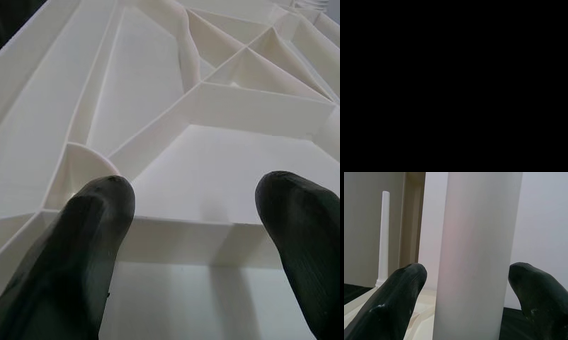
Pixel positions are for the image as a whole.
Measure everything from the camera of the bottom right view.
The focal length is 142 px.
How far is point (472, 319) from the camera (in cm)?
7.4
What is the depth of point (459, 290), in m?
0.07
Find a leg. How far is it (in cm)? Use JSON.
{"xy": [476, 256], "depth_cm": 7.1}
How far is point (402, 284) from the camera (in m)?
0.07
